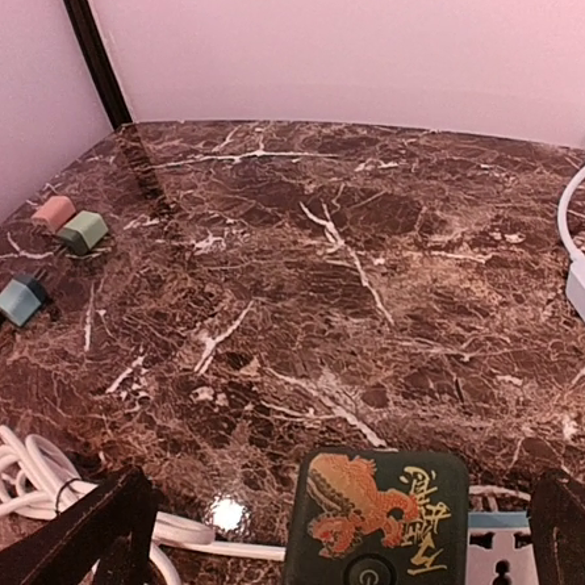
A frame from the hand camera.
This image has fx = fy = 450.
Measuring the gap starting at the dark green plug and ending at the gripper, which direction would the ruler point, from the camera's view, right or left?
1) right
2) left
-> 1) right
To centre the dark green plug, which direction would be counterproductive to pan, right or left?
1) right
2) left
-> 1) right
